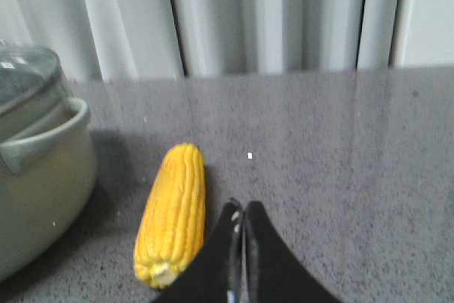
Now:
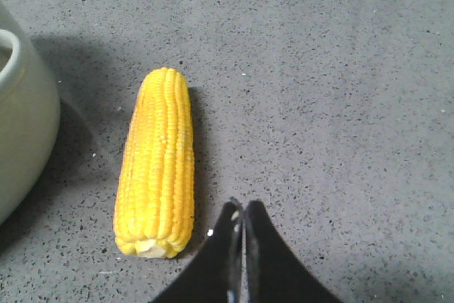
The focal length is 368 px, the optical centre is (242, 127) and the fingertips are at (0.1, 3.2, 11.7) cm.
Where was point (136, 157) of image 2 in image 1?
[158, 200]
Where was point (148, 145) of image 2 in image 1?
[168, 192]
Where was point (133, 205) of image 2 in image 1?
[153, 233]
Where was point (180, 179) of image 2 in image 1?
[193, 218]
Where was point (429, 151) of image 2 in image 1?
[409, 212]
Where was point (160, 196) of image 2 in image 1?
[175, 227]
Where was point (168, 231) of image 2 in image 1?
[180, 255]
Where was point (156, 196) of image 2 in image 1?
[173, 226]
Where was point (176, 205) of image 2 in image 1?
[188, 235]
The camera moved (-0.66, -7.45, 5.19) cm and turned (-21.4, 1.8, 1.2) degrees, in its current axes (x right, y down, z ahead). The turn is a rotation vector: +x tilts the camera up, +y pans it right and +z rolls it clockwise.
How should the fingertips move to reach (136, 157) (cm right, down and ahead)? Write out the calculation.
Match in image 1: (158, 200)
Lens distortion: small
Without the rotation = (158, 200) rotated by (21.4, -1.8, -1.2) degrees = (146, 63)
Disparity in y = 63 - 157 = -94 px
Pixels from centre = 63 - 127 = -64 px
Depth = (focal length · move down - pixels from centre · move ahead) / disparity = (368 · (-7.45) - (-64) · 5.19) / (-94) = (-2741.6 - (-332.16)) / (-94) = -2409.44 / (-94) = 25.6 cm
Right of the camera = (x - centre x) · depth / focal length = (136 - 242) · 25.6 / 368 = -7.4 cm
Down from the camera = (y - centre y) · depth / focal length = (157 - 127) · 25.6 / 368 = 2.1 cm
From the fingertips = (right, down, depth) - fingertips = (-7.4, 2.1, 25.6) - (0.1, 3.2, 11.7) = (-7.5, -1.1, 13.9) cm
Would closing now pinch that exact spot? no
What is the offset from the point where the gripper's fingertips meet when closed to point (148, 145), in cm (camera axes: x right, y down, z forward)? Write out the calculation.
Match in image 1: (168, 192)
Lens distortion: small
Without the rotation = (168, 192) rotated by (21.4, -1.8, -1.2) degrees = (155, 55)
Disparity in y = 55 - 145 = -90 px
Pixels from centre = 55 - 127 = -72 px
Depth = (focal length · move down - pixels from centre · move ahead) / disparity = (368 · (-7.45) - (-72) · 5.19) / (-90) = (-2741.6 - (-373.68)) / (-90) = -2367.92 / (-90) = 26.3 cm
Right of the camera = (x - centre x) · depth / focal length = (148 - 242) · 26.3 / 368 = -6.7 cm
Down from the camera = (y - centre y) · depth / focal length = (145 - 127) · 26.3 / 368 = 1.3 cm
From the fingertips = (right, down, depth) - fingertips = (-6.7, 1.3, 26.3) - (0.1, 3.2, 11.7) = (-6.8, -1.9, 14.6) cm
Would closing now pinch that exact spot? no
